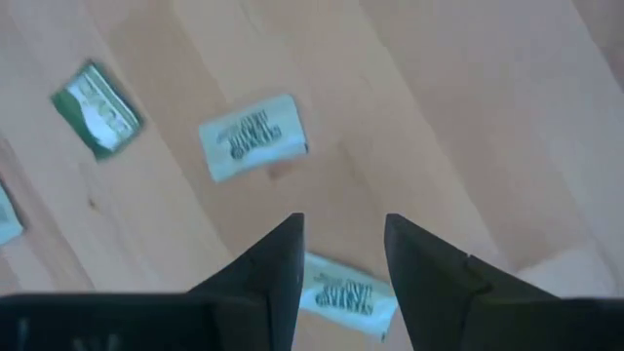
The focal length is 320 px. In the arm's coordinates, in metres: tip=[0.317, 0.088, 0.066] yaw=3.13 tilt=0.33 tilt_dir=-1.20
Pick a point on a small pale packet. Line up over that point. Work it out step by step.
Small pale packet: pixel (252, 137)
Where the gripper would land: (349, 199)
Error right in the picture: about -0.056 m
Error up in the picture: about 0.034 m
Picture right, in the arm's axes = (cos(yaw), sin(yaw)) = (cos(3.13), sin(3.13)) = (-1.000, 0.012)
Picture up, in the arm's axes = (-sin(yaw), cos(yaw)) = (-0.012, -1.000)
Move = error right * picture right + error up * picture up = -0.056 * (-1.000, 0.012) + 0.034 * (-0.012, -1.000) = (0.056, -0.035) m
New position = tip + move = (0.317, 0.088) + (0.056, -0.035) = (0.373, 0.053) m
Length of the move = sqrt(0.056^2 + (-0.035)^2) = 0.066 m
Lined up to begin with (within 0.02 m)? 0.066 >= 0.02, so no
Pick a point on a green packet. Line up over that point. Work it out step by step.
Green packet: pixel (104, 121)
Where the gripper would land: (349, 199)
Error right in the picture: about -0.152 m
Error up in the picture: about 0.046 m
Picture right, in the arm's axes = (cos(yaw), sin(yaw)) = (cos(3.13), sin(3.13)) = (-1.000, 0.012)
Picture up, in the arm's axes = (-sin(yaw), cos(yaw)) = (-0.012, -1.000)
Move = error right * picture right + error up * picture up = -0.152 * (-1.000, 0.012) + 0.046 * (-0.012, -1.000) = (0.151, -0.048) m
New position = tip + move = (0.317, 0.088) + (0.151, -0.048) = (0.468, 0.040) m
Length of the move = sqrt(0.151^2 + (-0.048)^2) = 0.158 m
Lined up to begin with (within 0.02 m)? 0.158 >= 0.02, so no
